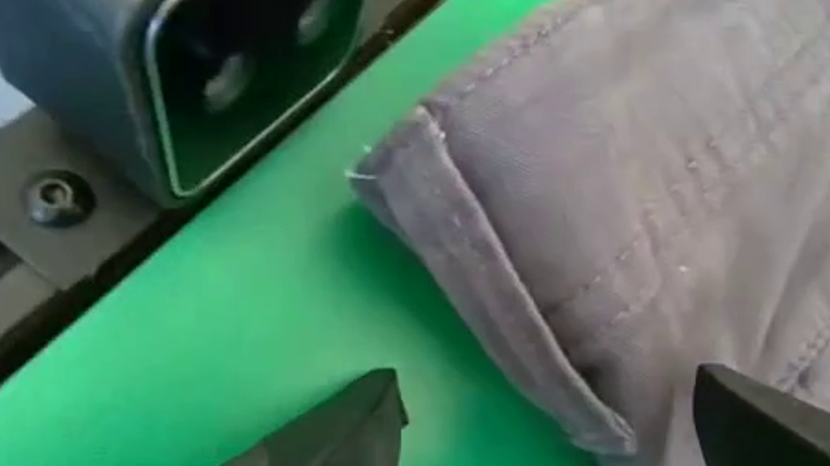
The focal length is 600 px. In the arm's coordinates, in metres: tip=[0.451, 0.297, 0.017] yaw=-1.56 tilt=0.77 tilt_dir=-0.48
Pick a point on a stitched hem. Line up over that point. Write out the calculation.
Stitched hem: pixel (527, 323)
Where the gripper would land: (543, 406)
Offset right in the image: about -0.013 m
Offset up in the image: about 0.010 m
Image right, in the arm's axes = (cos(yaw), sin(yaw)) = (cos(-1.56), sin(-1.56)) = (0.011, -1.000)
Image up, in the arm's axes = (-sin(yaw), cos(yaw)) = (1.000, 0.011)
Move = offset right * image right + offset up * image up = -0.013 * (0.011, -1.000) + 0.010 * (1.000, 0.011) = (0.010, 0.013) m
New position = tip + move = (0.451, 0.297) + (0.010, 0.013) = (0.461, 0.310) m
Length of the move = sqrt(0.010^2 + 0.013^2) = 0.016 m
Lined up before moving (within 0.02 m)? 0.016 < 0.02, so yes
